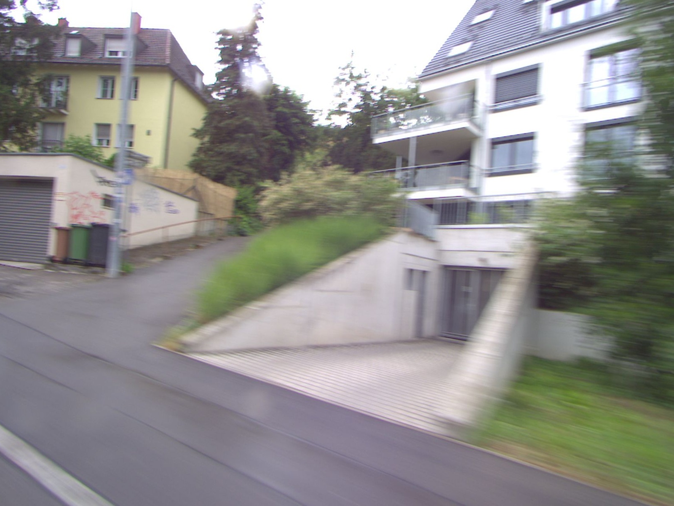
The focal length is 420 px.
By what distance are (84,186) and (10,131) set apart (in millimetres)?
12612

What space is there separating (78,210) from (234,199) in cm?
863

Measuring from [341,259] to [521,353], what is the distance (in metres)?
4.27

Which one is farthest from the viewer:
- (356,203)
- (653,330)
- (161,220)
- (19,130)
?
(19,130)

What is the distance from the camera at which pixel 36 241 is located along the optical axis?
38.4 feet

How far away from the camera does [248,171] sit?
2124cm

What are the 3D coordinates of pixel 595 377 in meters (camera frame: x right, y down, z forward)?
(4.05, 1.87, 6.43)

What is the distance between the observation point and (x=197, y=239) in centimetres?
1447

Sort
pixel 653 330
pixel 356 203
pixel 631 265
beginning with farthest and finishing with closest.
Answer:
1. pixel 356 203
2. pixel 631 265
3. pixel 653 330

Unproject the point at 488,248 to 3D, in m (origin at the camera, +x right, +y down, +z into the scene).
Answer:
(4.68, -0.14, 12.86)

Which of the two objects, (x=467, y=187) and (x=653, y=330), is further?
(x=467, y=187)

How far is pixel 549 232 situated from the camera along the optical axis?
844 cm

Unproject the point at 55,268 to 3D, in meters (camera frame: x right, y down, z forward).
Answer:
(-7.03, 0.38, 10.46)

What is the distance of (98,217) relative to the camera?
1234 cm

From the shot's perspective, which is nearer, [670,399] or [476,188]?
[670,399]

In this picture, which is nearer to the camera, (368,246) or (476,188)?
(368,246)

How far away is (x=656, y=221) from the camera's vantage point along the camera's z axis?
604 centimetres

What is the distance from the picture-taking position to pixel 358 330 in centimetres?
939

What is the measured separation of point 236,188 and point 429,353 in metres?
14.8

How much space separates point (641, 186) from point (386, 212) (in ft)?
19.3

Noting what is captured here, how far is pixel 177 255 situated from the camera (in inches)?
520

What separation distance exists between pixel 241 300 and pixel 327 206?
5.00 m

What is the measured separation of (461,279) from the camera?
1363 centimetres
